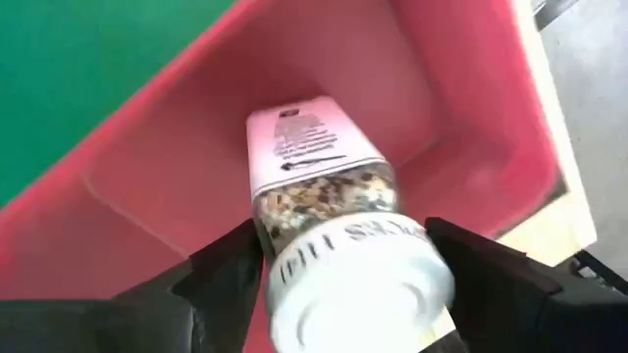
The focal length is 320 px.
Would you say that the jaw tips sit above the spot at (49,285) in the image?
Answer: Yes.
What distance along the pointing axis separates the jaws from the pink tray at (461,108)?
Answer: About 64 mm, forward only.
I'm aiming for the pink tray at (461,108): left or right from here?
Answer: Right, I think.
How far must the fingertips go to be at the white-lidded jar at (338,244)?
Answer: Around 39 mm, I'd say.
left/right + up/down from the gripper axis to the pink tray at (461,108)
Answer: Shift 61 mm right and 33 mm up.
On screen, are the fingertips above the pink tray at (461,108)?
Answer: No.
